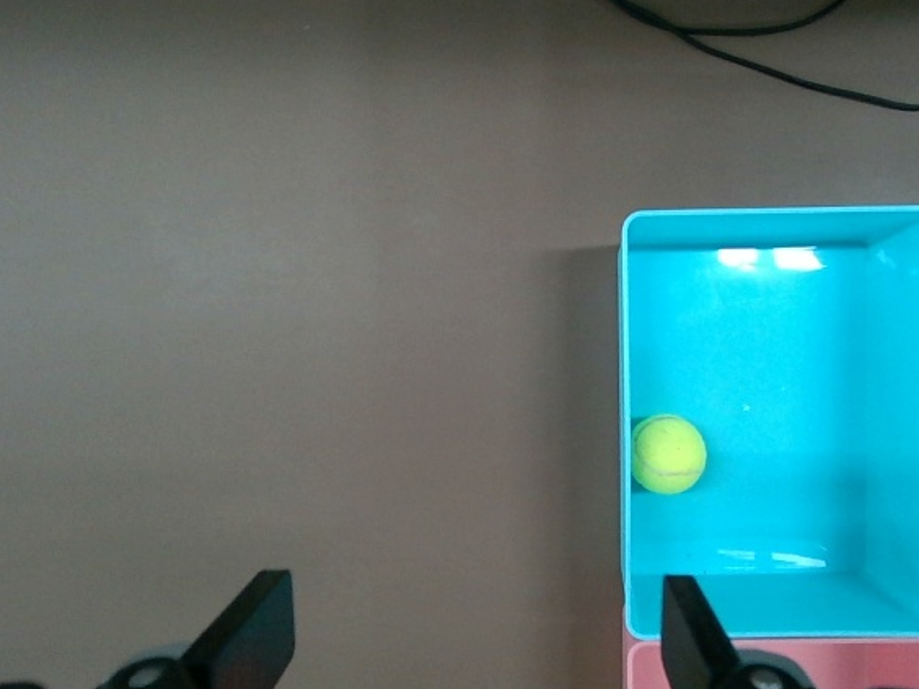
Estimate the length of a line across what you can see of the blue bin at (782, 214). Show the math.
Physical size ≈ 32.1 cm
Edge pixels: (785, 210), (788, 636)
Apparent size = sqrt((788 - 785)^2 + (636 - 210)^2) = 426 px
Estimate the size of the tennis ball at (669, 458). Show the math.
Physical size ≈ 6.3 cm
Edge pixels: (669, 416), (669, 494)
Apparent size = 494 - 416 = 78 px
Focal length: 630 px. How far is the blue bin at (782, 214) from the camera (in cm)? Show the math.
Distance from the camera = focal length * physical size / apparent size = 630 * 32.1 / 426 = 47.5 cm
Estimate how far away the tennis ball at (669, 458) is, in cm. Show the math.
Distance from the camera = focal length * physical size / apparent size = 630 * 6.3 / 78 = 50.9 cm
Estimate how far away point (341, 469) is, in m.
0.57
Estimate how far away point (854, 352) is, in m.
0.56
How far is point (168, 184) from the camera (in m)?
0.57
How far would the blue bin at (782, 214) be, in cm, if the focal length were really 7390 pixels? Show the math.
Distance from the camera = focal length * physical size / apparent size = 7390 * 32.1 / 426 = 556.9 cm
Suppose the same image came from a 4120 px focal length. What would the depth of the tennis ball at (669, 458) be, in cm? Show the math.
Distance from the camera = focal length * physical size / apparent size = 4120 * 6.3 / 78 = 332.8 cm
